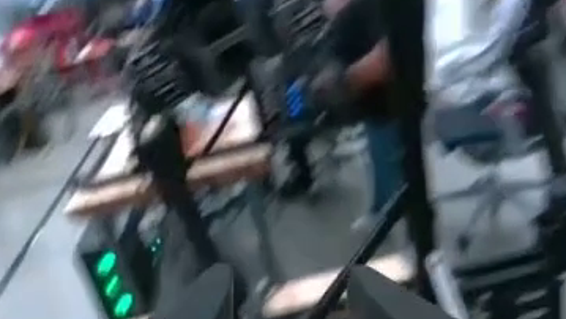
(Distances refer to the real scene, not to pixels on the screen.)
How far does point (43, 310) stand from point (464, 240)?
2285 mm

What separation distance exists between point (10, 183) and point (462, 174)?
4.438 m

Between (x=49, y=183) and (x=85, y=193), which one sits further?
(x=49, y=183)

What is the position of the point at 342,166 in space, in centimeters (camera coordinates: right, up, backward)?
(42.0, -5.6, -367.1)

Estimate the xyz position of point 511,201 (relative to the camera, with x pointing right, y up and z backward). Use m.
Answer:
(1.136, -0.213, -2.599)

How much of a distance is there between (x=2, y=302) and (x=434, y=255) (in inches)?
116.11

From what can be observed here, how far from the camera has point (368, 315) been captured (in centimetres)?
9.1

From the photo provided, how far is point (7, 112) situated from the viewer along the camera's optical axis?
5.505 meters

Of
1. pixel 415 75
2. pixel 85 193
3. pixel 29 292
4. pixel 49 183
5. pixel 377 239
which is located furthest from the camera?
pixel 49 183

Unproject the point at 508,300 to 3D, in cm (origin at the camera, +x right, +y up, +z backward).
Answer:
(40.1, -25.2, -91.3)

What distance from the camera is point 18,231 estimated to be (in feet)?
12.912

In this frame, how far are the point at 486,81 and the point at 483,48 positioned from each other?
11.75 inches

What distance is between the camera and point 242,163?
5.936 ft

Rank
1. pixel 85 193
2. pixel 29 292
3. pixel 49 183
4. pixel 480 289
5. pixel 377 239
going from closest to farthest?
pixel 377 239 < pixel 480 289 < pixel 85 193 < pixel 29 292 < pixel 49 183

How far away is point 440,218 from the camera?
101.71 inches

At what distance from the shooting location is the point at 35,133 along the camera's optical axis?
572.0 cm

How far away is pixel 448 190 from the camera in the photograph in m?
2.793

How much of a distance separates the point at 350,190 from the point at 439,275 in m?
2.454

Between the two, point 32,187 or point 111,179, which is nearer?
point 111,179

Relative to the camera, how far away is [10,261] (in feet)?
11.366

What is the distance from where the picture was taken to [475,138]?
2.351 metres

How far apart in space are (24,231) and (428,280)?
3.824 m

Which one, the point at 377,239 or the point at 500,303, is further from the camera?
the point at 500,303
